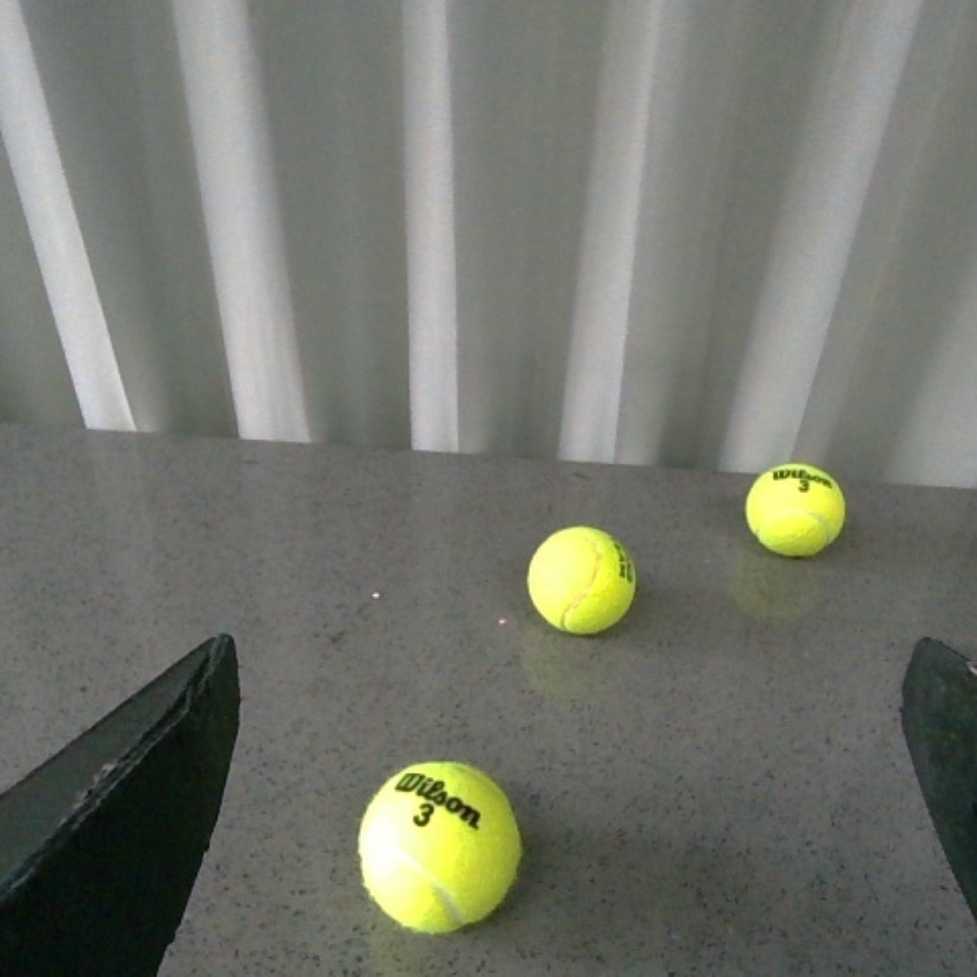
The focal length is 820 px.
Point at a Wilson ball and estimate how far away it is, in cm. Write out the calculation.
Location: (440, 843)
Edges: (418, 763), (459, 929)
Size in the image = √((459 - 418)² + (929 - 763)²) = 171 px
True size ≈ 6.7 cm
Depth = focal length · true size / size in the image = 820 · 6.7 / 171 = 32.1 cm
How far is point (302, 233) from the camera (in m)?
0.632
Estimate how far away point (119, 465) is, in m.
0.678
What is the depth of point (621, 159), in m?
0.582
